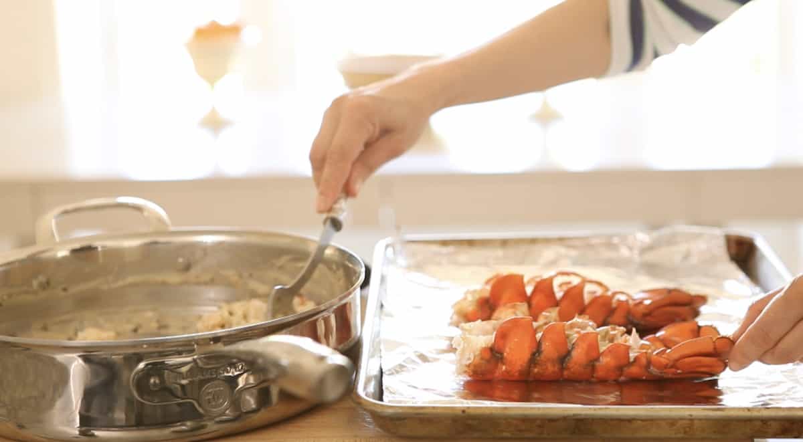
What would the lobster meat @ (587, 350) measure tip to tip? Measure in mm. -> ~165 mm
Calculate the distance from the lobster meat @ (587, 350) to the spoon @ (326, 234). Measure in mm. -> ~189 mm
